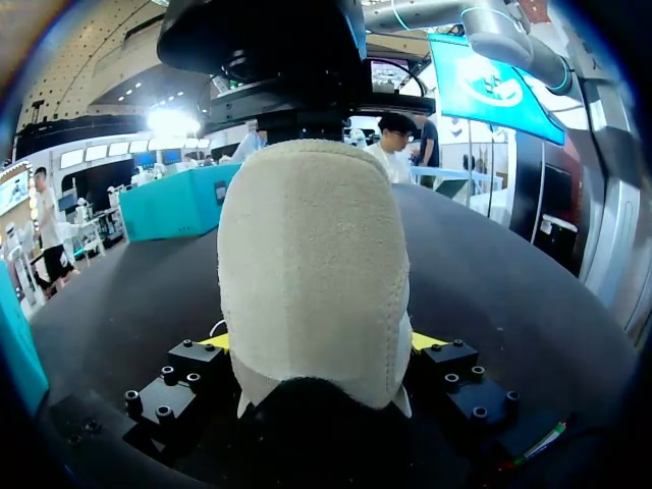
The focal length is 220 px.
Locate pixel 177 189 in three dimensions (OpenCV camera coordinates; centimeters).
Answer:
(-29.9, -12.2, 35.6)

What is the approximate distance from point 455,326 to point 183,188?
1.568 feet

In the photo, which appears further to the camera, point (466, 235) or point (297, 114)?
point (466, 235)

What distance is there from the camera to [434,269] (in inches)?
8.86

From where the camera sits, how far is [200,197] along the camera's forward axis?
38.1 centimetres

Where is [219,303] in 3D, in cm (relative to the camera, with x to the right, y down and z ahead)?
(-10.4, 5.3, 19.3)

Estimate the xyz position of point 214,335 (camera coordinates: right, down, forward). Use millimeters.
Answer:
(-90, 71, 151)

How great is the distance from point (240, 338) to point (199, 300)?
0.579 feet

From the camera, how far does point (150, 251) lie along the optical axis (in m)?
0.338

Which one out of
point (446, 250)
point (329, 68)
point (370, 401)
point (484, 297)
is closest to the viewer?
point (370, 401)

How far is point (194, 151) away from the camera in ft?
15.721

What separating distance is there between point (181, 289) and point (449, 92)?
1.533 meters

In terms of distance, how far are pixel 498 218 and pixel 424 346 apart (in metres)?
2.034

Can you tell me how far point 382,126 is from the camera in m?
1.141

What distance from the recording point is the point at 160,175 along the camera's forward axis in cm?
409.2

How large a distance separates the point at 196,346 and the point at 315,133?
115mm

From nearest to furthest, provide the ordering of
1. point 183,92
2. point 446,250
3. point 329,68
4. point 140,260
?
point 329,68, point 446,250, point 140,260, point 183,92

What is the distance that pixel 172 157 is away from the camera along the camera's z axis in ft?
14.455

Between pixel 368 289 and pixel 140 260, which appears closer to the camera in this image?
pixel 368 289

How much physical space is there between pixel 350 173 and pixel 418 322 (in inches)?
5.59

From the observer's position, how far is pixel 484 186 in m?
2.035

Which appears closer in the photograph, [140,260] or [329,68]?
[329,68]

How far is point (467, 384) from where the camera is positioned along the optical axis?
0.050m
